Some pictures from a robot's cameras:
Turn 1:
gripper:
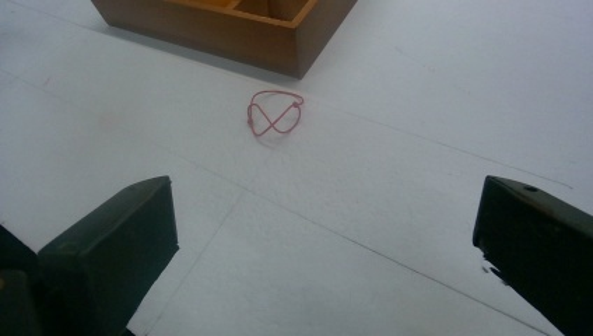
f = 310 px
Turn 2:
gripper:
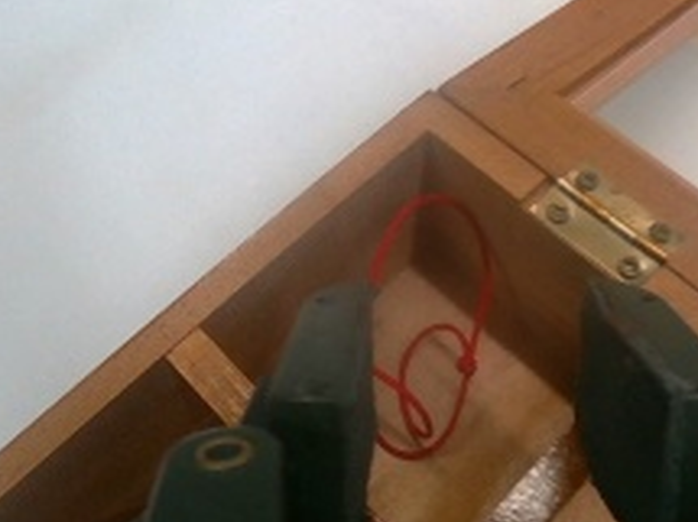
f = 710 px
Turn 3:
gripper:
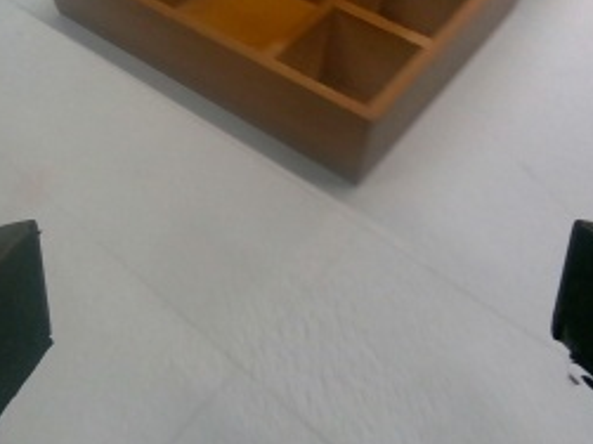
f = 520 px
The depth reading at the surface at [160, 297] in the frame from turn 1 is 187 mm.
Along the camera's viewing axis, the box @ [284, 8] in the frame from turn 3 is 359 mm out.
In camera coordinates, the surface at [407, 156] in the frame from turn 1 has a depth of 217 mm.
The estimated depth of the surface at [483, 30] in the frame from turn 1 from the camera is 276 mm.
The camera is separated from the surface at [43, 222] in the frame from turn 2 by 200 mm.
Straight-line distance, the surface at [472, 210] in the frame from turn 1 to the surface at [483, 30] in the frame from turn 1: 185 mm.
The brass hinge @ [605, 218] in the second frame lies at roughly 122 mm from the camera.
